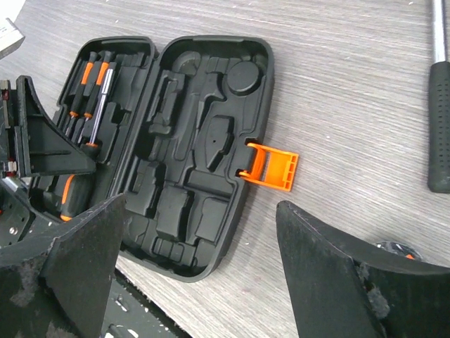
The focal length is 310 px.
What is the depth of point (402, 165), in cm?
25.4
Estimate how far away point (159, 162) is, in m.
0.342
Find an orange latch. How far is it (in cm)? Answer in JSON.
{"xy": [270, 170], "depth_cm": 29.3}
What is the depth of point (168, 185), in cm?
32.2
